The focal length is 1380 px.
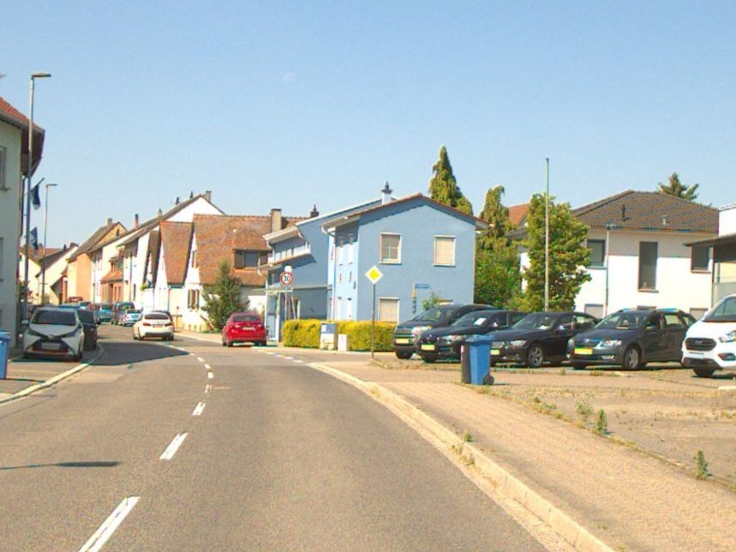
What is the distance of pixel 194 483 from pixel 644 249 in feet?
181

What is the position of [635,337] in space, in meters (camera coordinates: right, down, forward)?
(6.71, 1.48, 34.86)

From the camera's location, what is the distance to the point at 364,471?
519 inches

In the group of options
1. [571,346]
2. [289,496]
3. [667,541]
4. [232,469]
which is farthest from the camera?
[571,346]

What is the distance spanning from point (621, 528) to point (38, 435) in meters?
9.75

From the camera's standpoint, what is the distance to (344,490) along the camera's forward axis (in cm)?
1176

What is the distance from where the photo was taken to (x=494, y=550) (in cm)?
887

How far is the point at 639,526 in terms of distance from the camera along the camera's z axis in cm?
918

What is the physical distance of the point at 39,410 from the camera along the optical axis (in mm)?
21531

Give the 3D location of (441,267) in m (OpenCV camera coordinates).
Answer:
(3.36, -0.34, 62.99)

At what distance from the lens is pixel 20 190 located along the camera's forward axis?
47575 mm

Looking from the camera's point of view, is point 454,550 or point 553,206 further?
point 553,206

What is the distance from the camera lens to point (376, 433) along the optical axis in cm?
1746

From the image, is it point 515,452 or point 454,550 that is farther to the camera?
point 515,452

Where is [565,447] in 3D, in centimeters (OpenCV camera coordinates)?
(204, 170, 1432)

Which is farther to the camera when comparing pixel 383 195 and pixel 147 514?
pixel 383 195

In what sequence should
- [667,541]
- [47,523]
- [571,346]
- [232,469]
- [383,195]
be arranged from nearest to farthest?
[667,541]
[47,523]
[232,469]
[571,346]
[383,195]

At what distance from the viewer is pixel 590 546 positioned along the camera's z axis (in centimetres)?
911

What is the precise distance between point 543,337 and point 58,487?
25.6 meters

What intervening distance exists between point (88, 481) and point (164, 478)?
0.69 meters

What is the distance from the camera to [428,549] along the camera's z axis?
8.95 m

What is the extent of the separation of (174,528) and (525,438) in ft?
21.4

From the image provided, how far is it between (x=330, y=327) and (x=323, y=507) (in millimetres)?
47920
